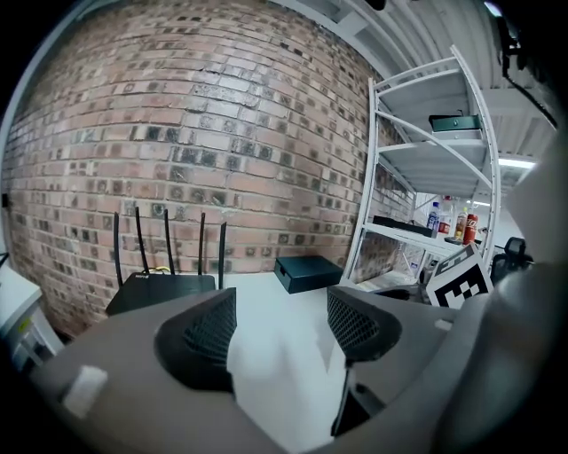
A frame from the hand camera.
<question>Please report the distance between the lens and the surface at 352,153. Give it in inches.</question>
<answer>23.8 inches</answer>
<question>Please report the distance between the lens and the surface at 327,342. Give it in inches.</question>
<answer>9.5 inches</answer>
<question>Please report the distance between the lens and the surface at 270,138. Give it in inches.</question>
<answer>16.9 inches</answer>
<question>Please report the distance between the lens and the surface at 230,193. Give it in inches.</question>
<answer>16.4 inches</answer>
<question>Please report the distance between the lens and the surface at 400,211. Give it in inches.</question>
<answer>38.9 inches</answer>
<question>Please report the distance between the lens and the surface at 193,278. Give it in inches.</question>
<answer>12.5 inches</answer>
